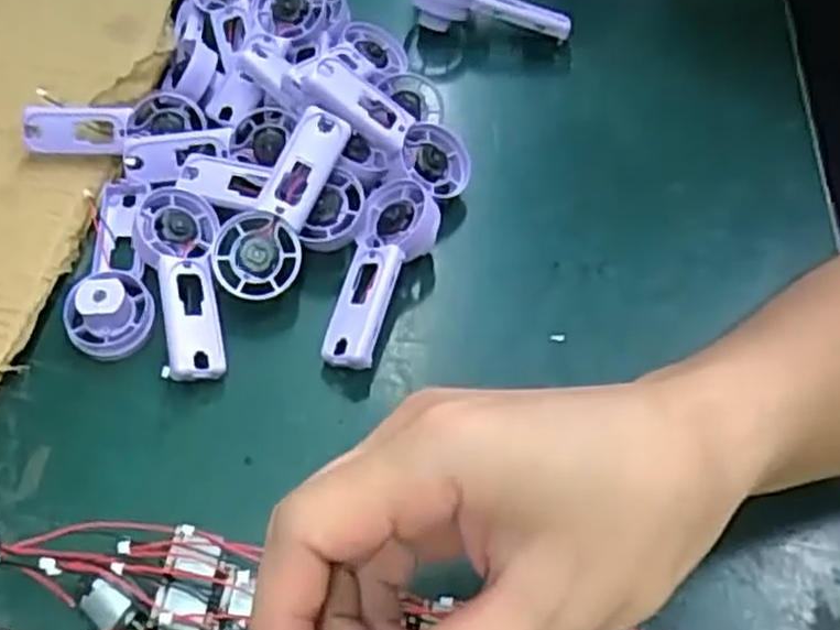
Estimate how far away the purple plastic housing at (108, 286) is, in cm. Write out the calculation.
Opposite edges: (138, 183), (99, 361)
Real size ≈ 8.6 cm
Apparent size = sqrt((138 - 99)^2 + (361 - 183)^2) = 182 px
Focal length ≈ 840 px
Depth = focal length * real size / apparent size = 840 * 8.6 / 182 = 39.7 cm
